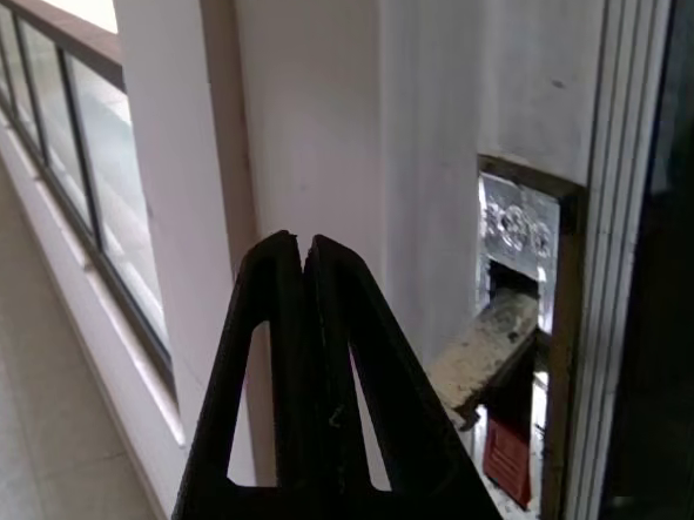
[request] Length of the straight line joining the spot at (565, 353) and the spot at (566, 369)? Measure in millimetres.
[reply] Somewhere around 9 millimetres.
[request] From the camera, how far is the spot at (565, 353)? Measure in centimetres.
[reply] Roughly 43.5 centimetres from the viewpoint.
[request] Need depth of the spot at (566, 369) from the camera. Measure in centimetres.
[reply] It's roughly 43.7 centimetres from the lens.
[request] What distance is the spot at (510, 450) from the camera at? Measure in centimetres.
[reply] Looks like 47.9 centimetres.
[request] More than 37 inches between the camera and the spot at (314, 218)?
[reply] No
